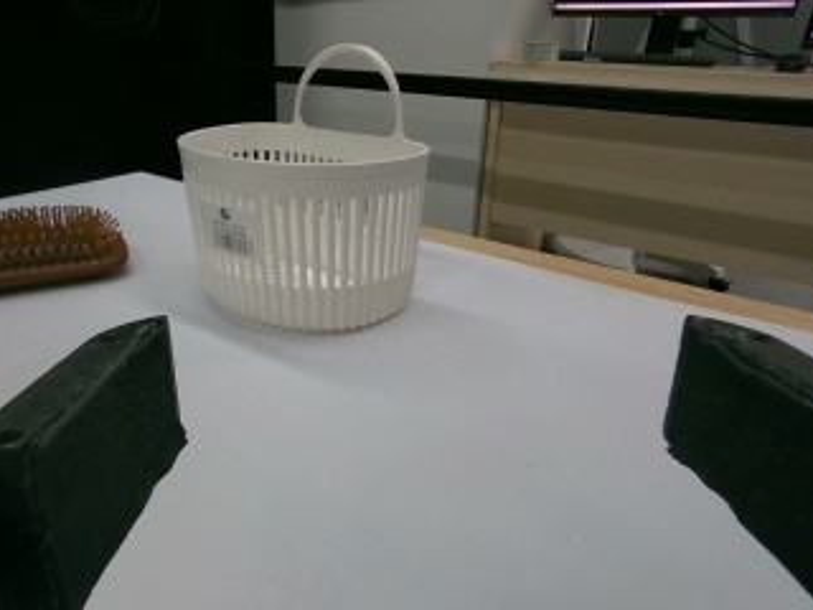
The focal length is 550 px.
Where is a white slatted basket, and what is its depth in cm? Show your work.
Location: (306, 230)
Edges: (191, 213), (424, 173)
Span in pixels = √((424 − 191)² + (213 − 173)²) = 236 px
Physical span ≈ 13.8 cm
Depth = focal length × physical span ÷ span in pixels = 550 × 13.8 ÷ 236 = 32.2 cm
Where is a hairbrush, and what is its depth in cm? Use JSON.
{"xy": [13, 250], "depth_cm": 38.0}
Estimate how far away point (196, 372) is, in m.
0.286
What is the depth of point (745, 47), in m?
1.451
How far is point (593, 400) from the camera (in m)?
0.273
